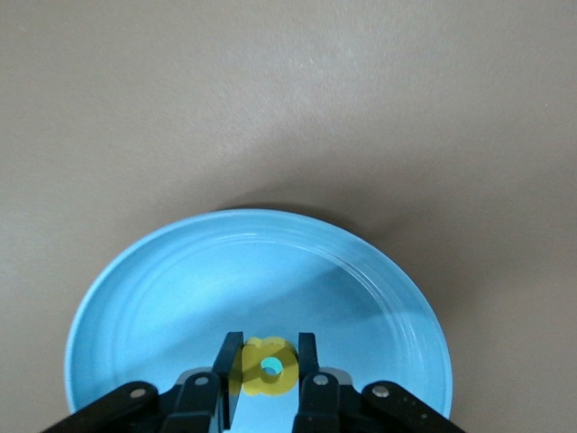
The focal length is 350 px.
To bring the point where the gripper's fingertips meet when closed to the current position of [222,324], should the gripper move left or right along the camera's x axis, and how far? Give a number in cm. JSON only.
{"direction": "left", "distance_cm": 2.7}

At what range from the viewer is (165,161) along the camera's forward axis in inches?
7.11

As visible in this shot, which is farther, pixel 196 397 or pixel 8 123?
pixel 8 123

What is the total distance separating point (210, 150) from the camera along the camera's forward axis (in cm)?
17.8

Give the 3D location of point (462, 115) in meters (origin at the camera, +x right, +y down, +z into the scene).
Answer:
(0.084, -0.051, 0.170)

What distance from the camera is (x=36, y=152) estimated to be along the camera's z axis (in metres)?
0.18

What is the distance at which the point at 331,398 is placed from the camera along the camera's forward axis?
0.351 feet

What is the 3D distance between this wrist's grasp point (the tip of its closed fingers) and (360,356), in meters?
0.06

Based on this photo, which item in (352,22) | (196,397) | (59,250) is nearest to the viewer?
(196,397)

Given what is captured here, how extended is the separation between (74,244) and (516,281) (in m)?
0.24

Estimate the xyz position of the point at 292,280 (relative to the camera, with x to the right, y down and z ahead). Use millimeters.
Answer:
(1, 31, 182)

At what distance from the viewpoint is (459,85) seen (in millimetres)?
167

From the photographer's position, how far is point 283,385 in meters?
0.15

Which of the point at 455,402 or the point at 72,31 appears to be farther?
the point at 455,402

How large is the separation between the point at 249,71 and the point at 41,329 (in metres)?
0.19

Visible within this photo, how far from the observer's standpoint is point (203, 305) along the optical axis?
0.19 metres

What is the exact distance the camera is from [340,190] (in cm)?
18.0

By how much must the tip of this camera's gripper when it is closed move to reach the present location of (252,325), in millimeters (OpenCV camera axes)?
(-10, -5, 25)

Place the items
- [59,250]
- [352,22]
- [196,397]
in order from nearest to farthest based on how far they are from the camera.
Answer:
[196,397]
[352,22]
[59,250]

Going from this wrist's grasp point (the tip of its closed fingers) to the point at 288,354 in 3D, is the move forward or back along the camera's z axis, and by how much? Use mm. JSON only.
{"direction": "back", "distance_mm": 20}

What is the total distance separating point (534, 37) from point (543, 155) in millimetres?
55

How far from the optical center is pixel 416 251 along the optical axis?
186 mm

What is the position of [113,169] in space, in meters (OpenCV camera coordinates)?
(-0.094, -0.027, 0.182)

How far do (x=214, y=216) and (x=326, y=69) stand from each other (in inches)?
3.49

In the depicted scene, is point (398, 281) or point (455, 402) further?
point (455, 402)

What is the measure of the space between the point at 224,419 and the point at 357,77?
158 mm

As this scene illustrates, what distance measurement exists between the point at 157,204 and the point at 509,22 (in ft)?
0.63
